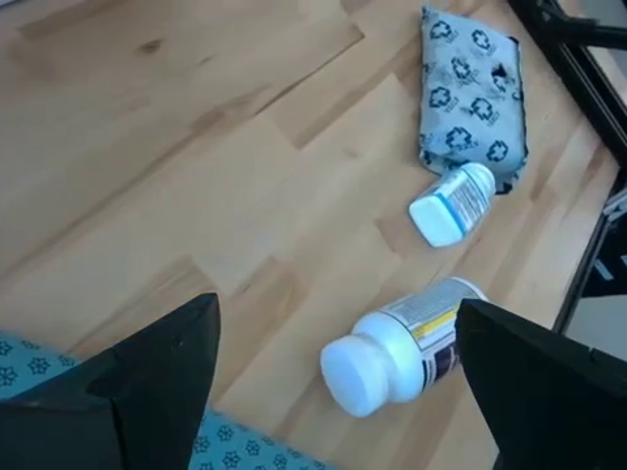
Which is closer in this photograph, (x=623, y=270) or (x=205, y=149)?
(x=205, y=149)

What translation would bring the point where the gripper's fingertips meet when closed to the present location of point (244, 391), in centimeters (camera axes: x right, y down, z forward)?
(-5.4, 8.6, 17.5)

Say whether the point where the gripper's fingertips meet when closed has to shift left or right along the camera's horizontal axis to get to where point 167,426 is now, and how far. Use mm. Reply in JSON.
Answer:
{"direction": "left", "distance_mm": 32}

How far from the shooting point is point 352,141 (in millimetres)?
382

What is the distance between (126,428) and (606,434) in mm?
69

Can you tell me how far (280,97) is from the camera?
0.354 meters

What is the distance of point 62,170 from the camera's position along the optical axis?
0.847 ft

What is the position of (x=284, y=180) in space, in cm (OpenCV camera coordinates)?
(-2.4, -4.3, 33.8)

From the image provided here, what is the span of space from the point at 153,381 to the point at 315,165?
0.991ft

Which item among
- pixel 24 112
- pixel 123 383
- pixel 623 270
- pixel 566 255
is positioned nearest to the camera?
pixel 123 383

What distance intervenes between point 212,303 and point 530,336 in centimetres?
6.7

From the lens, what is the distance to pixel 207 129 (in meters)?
0.314

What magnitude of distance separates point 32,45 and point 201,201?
146 mm

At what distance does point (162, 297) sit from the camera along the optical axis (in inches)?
10.70

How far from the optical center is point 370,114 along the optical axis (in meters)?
0.402

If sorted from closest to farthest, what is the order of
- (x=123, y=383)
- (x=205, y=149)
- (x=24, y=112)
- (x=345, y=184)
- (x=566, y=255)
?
(x=123, y=383) → (x=24, y=112) → (x=205, y=149) → (x=345, y=184) → (x=566, y=255)

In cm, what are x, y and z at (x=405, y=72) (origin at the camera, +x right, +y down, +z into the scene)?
(9.5, -16.8, 44.1)

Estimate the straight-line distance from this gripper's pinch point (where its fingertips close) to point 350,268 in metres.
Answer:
0.243

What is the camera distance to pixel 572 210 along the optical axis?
0.539 metres

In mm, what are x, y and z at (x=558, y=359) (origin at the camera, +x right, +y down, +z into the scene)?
(41, 21, 71)

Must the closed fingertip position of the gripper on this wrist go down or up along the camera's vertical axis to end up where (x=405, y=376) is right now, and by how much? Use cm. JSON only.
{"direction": "down", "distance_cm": 7.5}

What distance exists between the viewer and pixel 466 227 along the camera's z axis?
14.82 inches

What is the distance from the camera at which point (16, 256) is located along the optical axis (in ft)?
0.775

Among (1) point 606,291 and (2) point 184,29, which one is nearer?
(2) point 184,29

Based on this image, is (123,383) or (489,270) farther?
(489,270)

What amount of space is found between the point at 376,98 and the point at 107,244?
0.913ft

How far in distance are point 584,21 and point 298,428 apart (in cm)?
61.3
